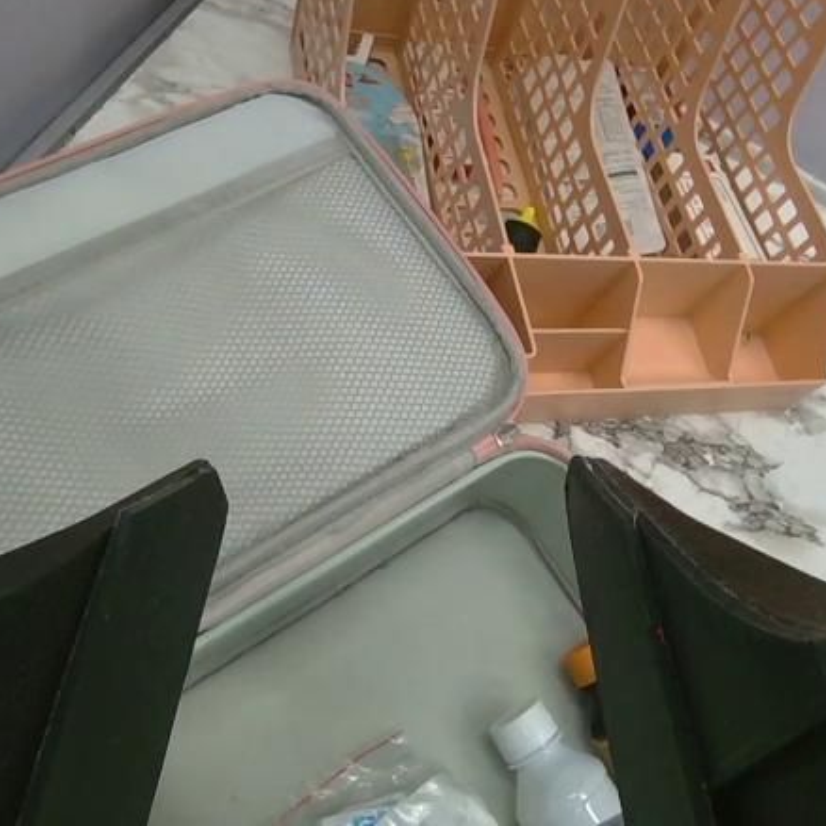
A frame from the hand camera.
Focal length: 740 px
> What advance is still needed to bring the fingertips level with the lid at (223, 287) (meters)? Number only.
0.168
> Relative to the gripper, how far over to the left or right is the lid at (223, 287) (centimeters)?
8.5 left
